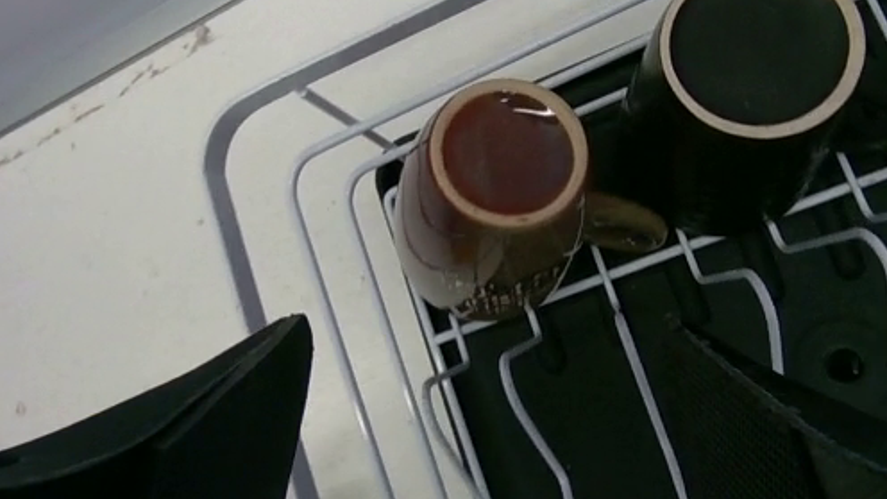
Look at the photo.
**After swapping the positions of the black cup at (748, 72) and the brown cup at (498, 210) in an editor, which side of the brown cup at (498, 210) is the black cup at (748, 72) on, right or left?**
Left

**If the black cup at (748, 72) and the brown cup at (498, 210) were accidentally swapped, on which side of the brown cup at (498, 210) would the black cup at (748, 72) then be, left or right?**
Left

